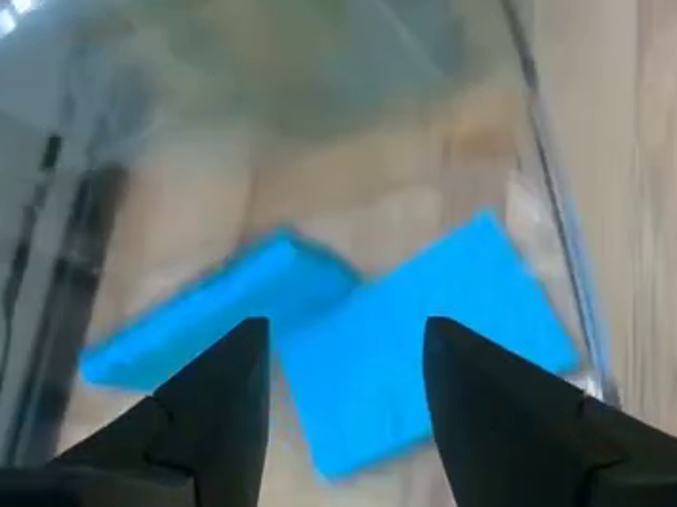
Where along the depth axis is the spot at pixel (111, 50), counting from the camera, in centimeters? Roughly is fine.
23 cm
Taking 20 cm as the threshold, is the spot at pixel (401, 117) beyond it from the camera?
yes
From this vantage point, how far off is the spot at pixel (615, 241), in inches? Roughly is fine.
9 in
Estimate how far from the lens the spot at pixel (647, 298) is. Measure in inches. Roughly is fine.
9 in
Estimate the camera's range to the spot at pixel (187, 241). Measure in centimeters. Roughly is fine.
31 cm
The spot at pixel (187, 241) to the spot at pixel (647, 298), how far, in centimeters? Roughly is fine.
20 cm
